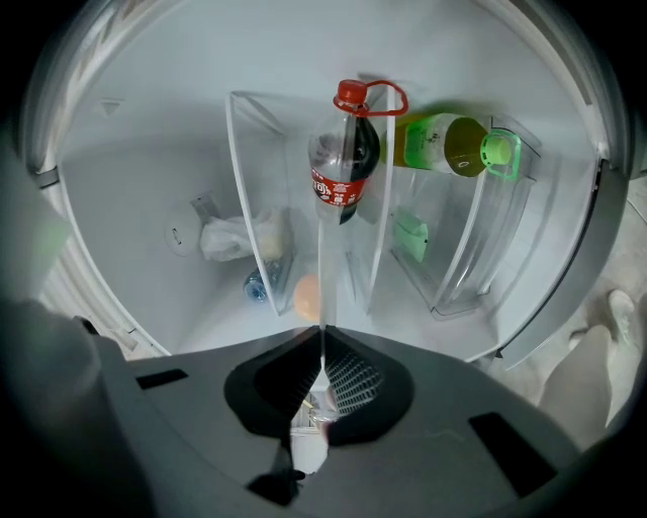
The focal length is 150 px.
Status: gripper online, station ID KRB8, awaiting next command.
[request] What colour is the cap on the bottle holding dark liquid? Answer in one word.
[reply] Red
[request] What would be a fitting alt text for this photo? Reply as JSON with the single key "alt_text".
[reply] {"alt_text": "Wrist-camera view of a refrigerator interior with two drink bottles, a plastic bag and clear dividers"}
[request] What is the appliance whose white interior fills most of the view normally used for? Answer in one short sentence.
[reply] It is used to keep food and drinks cold.
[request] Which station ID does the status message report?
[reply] Station ID KRB8
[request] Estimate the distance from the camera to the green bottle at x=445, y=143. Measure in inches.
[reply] approx. 5.4 inches
